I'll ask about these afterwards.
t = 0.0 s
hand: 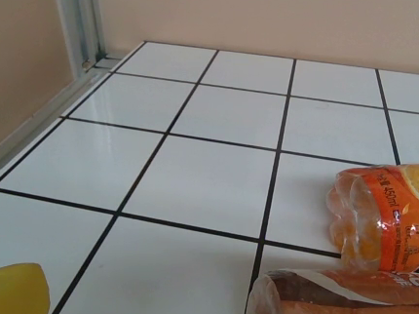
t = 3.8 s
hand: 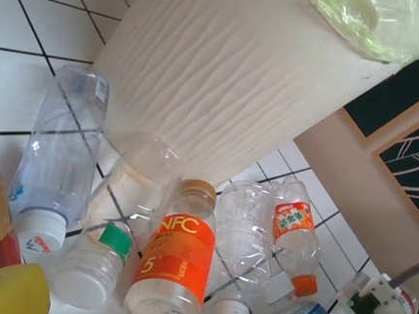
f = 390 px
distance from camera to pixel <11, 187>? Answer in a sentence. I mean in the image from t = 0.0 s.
Pixel <11, 187> sits about 28.8 cm away.

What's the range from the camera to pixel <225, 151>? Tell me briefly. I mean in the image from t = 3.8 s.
Roughly 39.1 cm from the viewpoint.

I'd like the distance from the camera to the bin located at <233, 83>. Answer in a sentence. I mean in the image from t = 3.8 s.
It's roughly 33.0 cm from the lens.

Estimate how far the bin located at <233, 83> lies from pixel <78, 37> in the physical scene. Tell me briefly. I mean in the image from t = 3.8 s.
About 24.9 cm apart.

